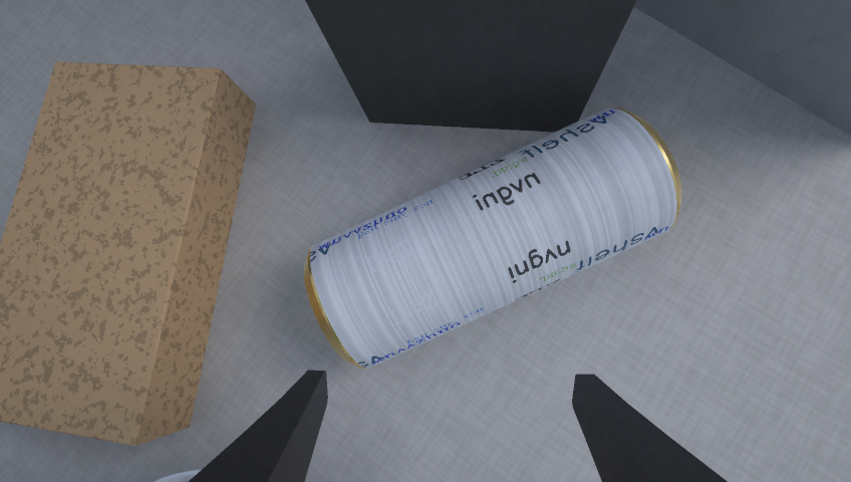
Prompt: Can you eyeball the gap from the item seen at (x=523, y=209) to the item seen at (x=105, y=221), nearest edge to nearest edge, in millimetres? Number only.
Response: 56

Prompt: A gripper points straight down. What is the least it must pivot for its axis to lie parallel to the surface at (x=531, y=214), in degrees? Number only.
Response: 83

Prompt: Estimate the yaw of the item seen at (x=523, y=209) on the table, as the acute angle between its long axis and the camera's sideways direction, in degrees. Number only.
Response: 24

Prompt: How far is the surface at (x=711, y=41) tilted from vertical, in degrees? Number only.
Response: 0

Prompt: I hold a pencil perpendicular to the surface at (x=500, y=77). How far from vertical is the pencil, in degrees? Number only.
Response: 90

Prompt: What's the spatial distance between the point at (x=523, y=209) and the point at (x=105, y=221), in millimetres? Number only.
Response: 175

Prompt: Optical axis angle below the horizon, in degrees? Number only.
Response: 77

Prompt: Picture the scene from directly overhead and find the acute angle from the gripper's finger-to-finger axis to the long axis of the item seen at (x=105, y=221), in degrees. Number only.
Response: 84

